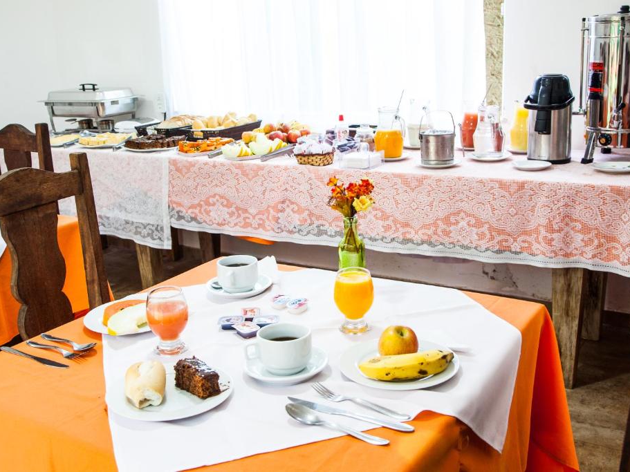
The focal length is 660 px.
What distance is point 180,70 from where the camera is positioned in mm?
3818

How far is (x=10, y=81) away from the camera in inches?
187

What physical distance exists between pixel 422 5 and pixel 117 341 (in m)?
2.28

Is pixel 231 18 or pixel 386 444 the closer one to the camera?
pixel 386 444

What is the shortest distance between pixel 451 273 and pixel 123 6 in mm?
2561

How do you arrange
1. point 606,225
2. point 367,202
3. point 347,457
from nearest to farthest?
point 347,457 → point 367,202 → point 606,225

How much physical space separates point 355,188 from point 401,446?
0.55m

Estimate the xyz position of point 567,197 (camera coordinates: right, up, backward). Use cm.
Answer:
(81, 12, -211)

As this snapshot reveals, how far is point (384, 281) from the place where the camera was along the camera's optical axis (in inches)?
54.7

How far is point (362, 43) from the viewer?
10.2 feet

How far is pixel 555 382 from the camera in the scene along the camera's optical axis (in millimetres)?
1251

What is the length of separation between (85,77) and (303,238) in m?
2.43

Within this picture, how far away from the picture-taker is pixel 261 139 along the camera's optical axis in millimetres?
2870

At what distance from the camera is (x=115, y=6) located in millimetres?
4033

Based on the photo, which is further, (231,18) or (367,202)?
(231,18)

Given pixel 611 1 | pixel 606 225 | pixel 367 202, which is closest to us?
pixel 367 202

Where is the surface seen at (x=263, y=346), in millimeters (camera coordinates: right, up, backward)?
(-75, -163, -976)

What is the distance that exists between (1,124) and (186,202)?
8.81ft

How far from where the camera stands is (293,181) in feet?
8.69

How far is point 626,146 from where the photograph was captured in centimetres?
230

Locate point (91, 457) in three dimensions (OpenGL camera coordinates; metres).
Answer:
(-0.29, -0.29, -0.86)

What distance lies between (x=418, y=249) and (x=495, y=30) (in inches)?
41.1
